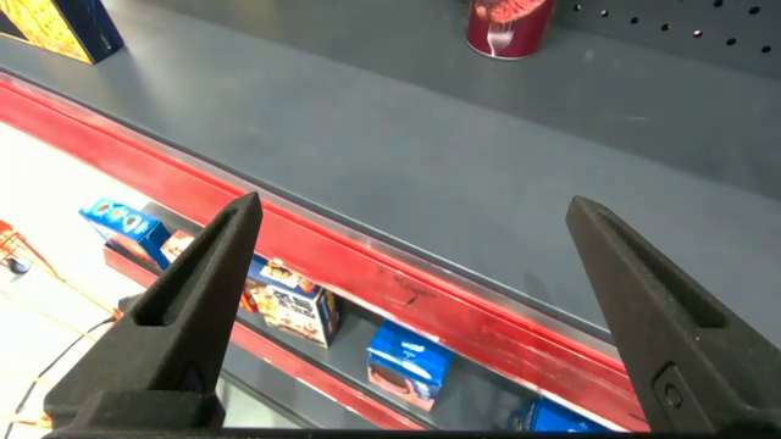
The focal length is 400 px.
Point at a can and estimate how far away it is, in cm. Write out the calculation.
Position in the image: (508, 22)
Endpoints: (467, 29), (544, 29)
Size in the image = 544 - 467 = 77 px
Actual size ≈ 6.7 cm
Distance = focal length · actual size / size in the image = 400 · 6.7 / 77 = 34.8 cm
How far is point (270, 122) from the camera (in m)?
0.307
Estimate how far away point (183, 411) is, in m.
0.061
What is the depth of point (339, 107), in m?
0.318
